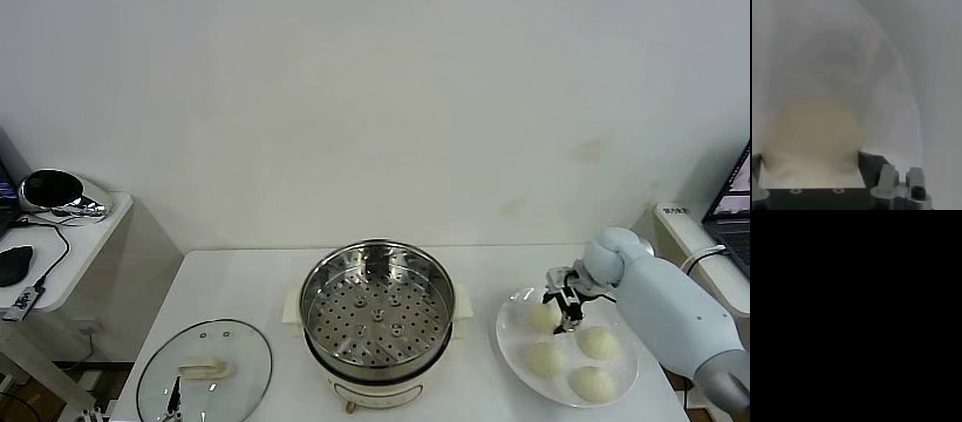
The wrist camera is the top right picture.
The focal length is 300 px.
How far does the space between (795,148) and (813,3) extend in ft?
0.368

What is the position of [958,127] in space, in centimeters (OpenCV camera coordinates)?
(9.1, 2.1, 30.1)

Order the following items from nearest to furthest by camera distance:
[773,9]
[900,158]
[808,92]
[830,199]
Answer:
1. [830,199]
2. [773,9]
3. [808,92]
4. [900,158]

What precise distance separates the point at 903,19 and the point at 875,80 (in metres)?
0.062

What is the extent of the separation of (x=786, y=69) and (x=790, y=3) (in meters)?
0.050

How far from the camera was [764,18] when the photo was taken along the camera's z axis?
0.210m

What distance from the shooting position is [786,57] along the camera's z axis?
22.3cm

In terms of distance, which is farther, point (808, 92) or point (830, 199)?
point (808, 92)

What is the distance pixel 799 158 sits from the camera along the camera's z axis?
0.751 feet

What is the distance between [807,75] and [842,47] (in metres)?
0.035

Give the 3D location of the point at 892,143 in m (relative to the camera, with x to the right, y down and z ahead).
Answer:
(0.028, 0.032, 0.263)

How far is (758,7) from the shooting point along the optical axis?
206mm

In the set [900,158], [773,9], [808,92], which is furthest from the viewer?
[900,158]

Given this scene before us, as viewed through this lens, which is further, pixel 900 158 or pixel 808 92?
pixel 900 158

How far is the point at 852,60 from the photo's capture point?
240 millimetres

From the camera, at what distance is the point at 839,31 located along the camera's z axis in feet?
0.759

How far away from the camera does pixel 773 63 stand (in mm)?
220

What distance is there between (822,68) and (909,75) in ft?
0.265

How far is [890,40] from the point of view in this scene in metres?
0.261

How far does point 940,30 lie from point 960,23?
2.1cm

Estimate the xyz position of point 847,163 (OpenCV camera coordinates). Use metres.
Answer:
(-0.008, 0.046, 0.239)

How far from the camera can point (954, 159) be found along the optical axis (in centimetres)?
30.4

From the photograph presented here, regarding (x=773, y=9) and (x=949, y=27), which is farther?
(x=949, y=27)
